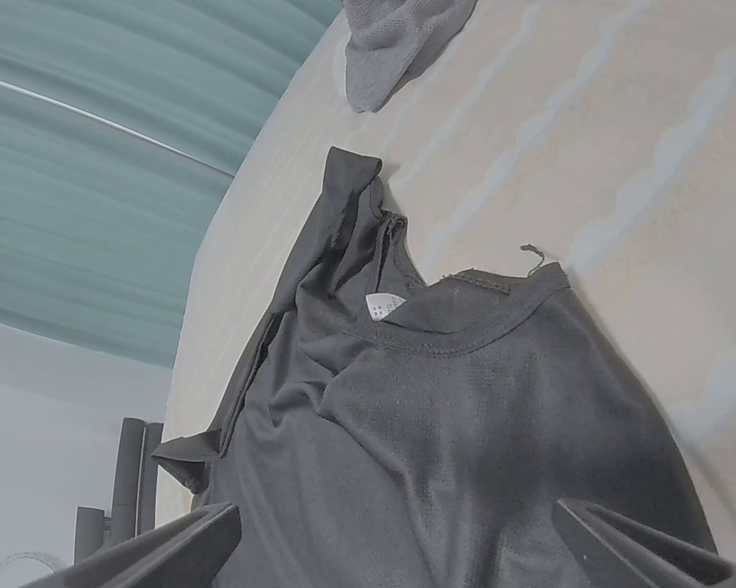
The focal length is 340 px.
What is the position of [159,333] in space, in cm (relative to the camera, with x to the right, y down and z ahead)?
(-143.8, 23.9, 215.9)

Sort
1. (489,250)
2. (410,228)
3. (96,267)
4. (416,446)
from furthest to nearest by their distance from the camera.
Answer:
(96,267)
(410,228)
(489,250)
(416,446)

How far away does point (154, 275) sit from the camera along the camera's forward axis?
6.070 feet

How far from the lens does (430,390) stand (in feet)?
0.506

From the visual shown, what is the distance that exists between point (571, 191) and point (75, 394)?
273.8 cm

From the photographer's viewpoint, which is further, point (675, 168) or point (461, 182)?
point (461, 182)

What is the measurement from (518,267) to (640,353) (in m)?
0.069

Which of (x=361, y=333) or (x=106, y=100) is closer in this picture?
(x=361, y=333)

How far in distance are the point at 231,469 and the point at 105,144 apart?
1673mm

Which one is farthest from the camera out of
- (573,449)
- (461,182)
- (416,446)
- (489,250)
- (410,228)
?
(410,228)

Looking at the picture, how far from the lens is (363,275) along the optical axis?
0.256m

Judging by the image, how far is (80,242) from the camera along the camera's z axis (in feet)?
5.164

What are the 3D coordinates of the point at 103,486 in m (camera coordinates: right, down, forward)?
(-1.779, 1.198, 1.716)

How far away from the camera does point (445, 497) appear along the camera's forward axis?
127 millimetres

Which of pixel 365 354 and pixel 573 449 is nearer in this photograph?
pixel 573 449

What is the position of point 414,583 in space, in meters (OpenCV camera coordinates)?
(0.020, 0.132, 0.123)

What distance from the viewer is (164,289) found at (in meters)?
1.939

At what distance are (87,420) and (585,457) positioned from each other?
274.7cm

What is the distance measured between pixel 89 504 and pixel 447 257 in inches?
105.49

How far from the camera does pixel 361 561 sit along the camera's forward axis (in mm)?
155

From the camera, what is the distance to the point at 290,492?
0.234 metres

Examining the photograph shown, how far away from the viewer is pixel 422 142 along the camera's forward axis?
25.8 centimetres

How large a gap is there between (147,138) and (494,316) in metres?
1.757
